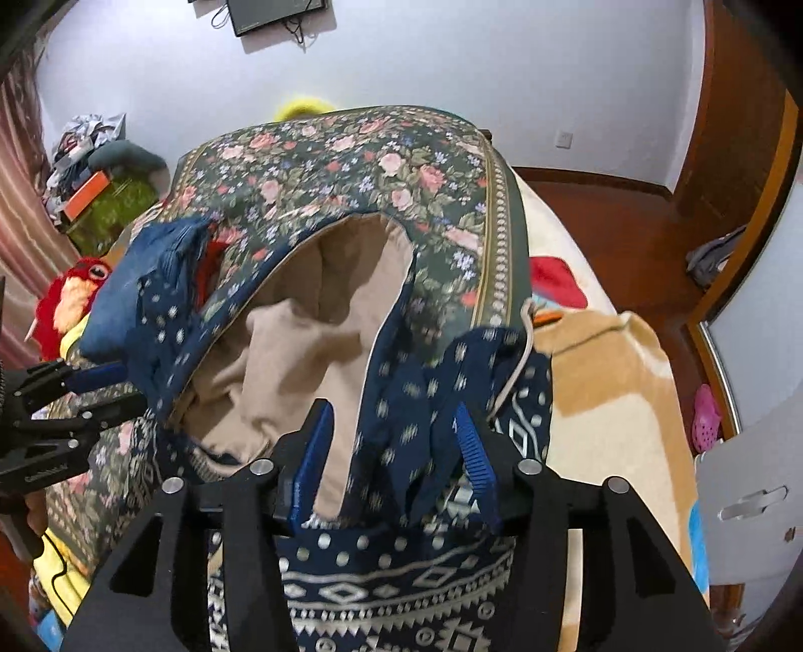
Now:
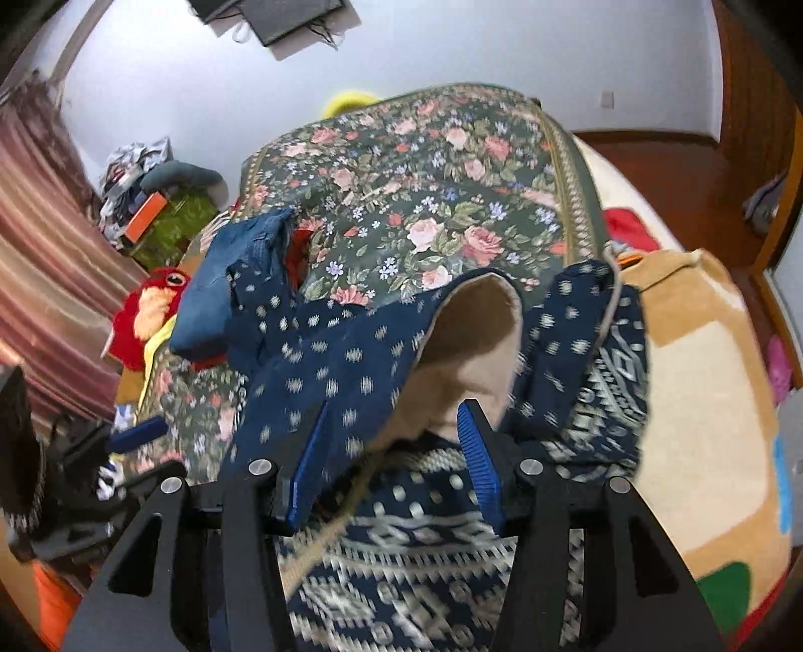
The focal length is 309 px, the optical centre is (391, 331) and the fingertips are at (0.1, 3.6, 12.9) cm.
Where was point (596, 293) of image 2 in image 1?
[493, 364]
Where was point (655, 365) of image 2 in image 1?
[557, 438]
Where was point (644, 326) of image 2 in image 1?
[551, 395]
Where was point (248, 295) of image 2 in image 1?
[152, 306]
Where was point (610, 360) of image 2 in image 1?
[505, 432]
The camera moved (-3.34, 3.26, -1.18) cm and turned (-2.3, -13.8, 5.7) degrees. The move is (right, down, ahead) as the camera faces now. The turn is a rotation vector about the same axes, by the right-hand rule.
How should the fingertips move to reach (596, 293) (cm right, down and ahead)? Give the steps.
Same point in image 1: (493, 364)
Lens distortion: too large to triangulate
Depth: about 19.2 cm
Right of the camera: about 15.2 cm
Down from the camera: about -2.9 cm
Offset = (right, down, depth) - fingertips = (15.2, -2.9, 19.2) - (0.1, 3.6, 12.9) = (15.1, -6.5, 6.3) cm
Is that point where the fingertips would close? no
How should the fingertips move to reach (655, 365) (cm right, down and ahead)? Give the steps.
Same point in image 1: (557, 438)
Lens distortion: too large to triangulate
Depth: about 18.6 cm
Right of the camera: about 21.9 cm
Down from the camera: about 2.8 cm
Offset = (right, down, depth) - fingertips = (21.9, 2.8, 18.6) - (0.1, 3.6, 12.9) = (21.8, -0.8, 5.7) cm
Is that point where the fingertips would close? no
